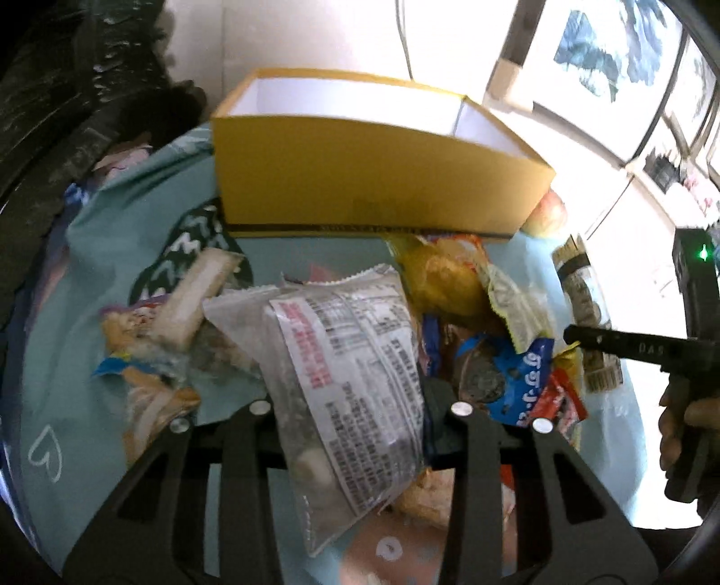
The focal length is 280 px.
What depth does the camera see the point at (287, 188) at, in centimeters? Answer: 20.8
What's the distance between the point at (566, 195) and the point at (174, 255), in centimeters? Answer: 98.1
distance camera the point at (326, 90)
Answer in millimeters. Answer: 318
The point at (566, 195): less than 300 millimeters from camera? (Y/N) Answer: N
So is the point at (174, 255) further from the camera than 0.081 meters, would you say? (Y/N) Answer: Y
